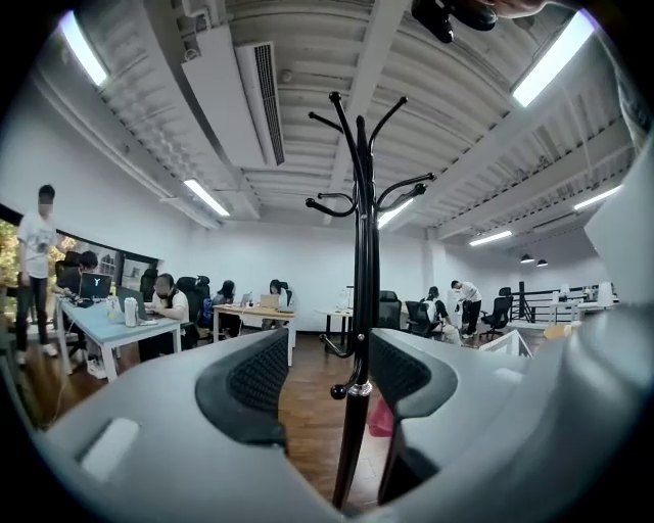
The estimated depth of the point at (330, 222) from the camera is 371 cm.
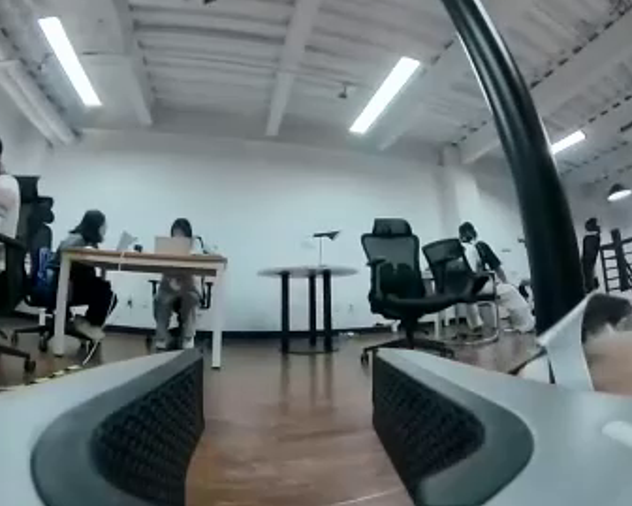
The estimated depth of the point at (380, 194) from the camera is 400 cm.
